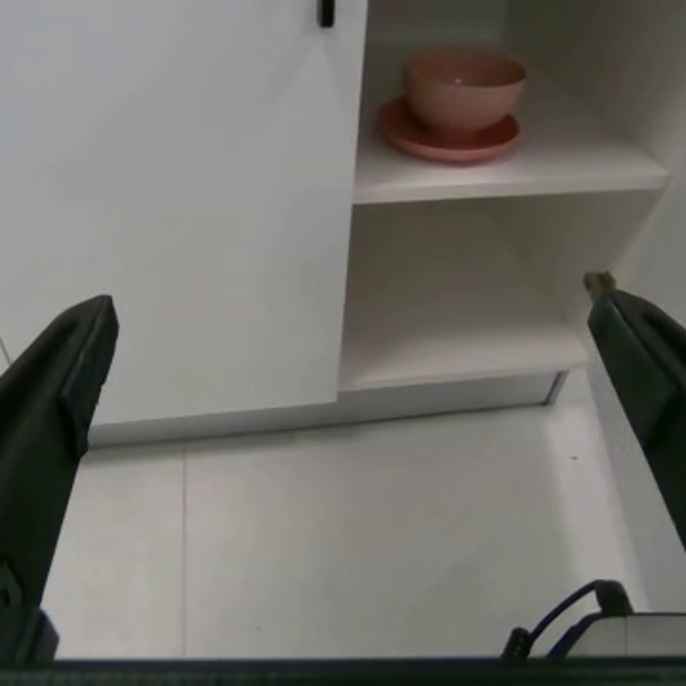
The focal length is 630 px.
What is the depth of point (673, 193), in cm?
70.0
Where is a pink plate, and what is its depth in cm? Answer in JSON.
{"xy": [403, 132], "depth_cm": 71.8}
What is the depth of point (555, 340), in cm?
88.1
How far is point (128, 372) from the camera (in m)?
0.727
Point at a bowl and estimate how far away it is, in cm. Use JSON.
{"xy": [458, 113], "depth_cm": 69.7}
